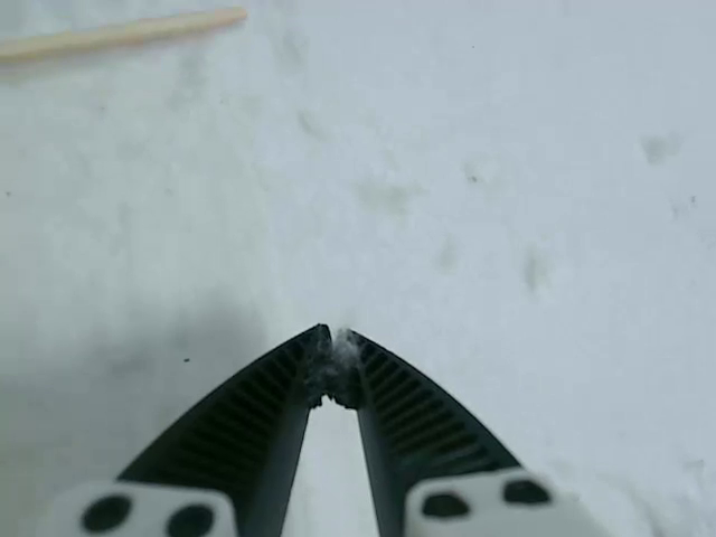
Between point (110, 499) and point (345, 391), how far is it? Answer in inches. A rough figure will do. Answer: ~2in
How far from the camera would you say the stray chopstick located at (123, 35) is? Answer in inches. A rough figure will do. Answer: ~5in
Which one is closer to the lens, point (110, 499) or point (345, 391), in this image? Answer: Point (110, 499)
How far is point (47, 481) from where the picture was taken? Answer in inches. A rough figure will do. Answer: ~4in
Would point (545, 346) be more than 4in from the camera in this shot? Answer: Yes
